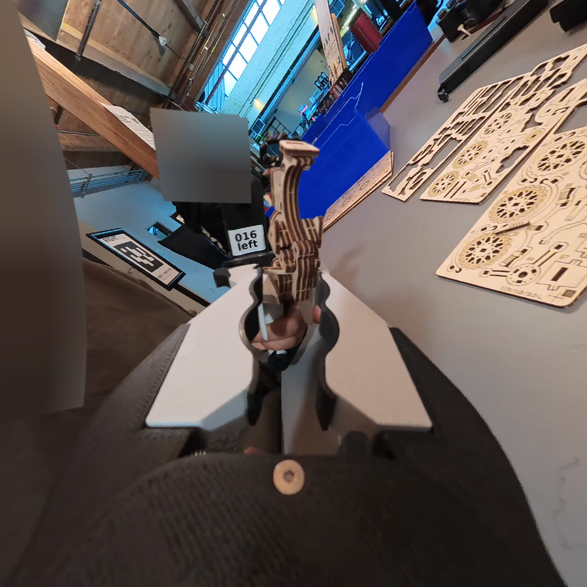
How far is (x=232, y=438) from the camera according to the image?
61mm

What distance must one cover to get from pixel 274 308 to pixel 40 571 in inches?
8.32

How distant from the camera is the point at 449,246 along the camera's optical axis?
0.227 metres

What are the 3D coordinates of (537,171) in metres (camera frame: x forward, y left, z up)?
(0.196, -0.180, 0.090)

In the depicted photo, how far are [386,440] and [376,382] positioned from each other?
1.5 centimetres

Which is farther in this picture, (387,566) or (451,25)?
(451,25)

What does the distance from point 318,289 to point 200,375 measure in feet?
0.229

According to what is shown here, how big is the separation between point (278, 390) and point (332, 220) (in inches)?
13.22

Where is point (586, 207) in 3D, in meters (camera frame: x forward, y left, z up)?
(0.155, -0.169, 0.050)

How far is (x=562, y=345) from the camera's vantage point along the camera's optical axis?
0.419 ft

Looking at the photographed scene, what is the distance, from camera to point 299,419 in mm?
252

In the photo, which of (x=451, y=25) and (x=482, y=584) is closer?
(x=482, y=584)

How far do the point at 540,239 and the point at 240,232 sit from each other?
0.814 ft

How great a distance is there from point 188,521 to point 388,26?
14.965ft

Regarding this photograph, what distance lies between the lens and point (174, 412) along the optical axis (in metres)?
0.065

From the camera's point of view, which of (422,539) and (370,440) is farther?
(370,440)

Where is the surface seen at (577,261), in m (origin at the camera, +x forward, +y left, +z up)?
(0.142, -0.150, 0.017)

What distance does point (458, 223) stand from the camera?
23.5 centimetres

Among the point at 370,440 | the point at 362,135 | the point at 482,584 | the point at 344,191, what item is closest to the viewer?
the point at 482,584

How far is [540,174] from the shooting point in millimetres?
193

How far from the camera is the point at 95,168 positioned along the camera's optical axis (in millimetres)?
4935

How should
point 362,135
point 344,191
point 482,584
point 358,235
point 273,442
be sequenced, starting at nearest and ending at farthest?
point 482,584
point 273,442
point 358,235
point 362,135
point 344,191

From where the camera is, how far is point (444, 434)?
6.1 centimetres
